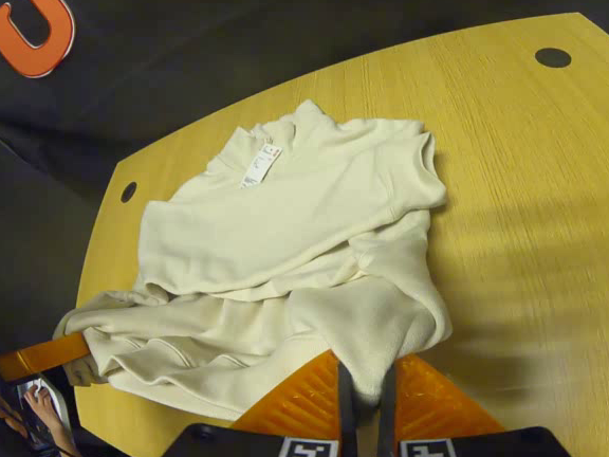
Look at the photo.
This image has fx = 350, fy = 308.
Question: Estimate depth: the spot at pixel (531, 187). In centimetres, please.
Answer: 29.6 cm.

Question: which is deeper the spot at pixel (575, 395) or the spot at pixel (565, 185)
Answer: The spot at pixel (565, 185).

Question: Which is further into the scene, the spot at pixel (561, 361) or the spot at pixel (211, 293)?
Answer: The spot at pixel (211, 293).

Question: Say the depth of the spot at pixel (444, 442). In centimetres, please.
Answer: 6.8 cm.

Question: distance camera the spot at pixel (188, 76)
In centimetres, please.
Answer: 57.0 cm.

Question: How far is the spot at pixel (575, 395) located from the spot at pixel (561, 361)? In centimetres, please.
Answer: 4.2 cm.

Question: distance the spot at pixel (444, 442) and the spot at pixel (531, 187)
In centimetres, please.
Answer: 32.7 cm.

